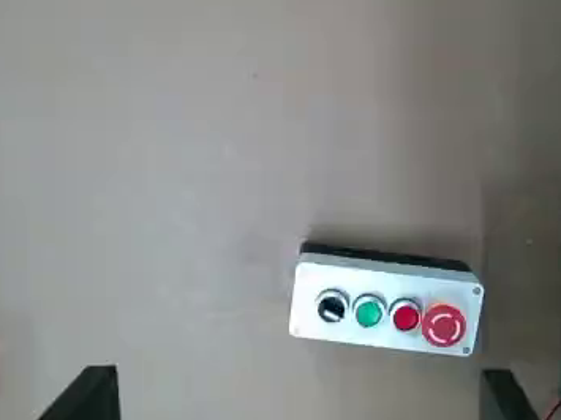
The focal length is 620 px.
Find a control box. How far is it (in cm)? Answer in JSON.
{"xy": [367, 297], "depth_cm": 54.6}
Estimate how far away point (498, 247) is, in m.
0.614
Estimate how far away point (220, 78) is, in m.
0.582
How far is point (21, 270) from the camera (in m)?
0.613
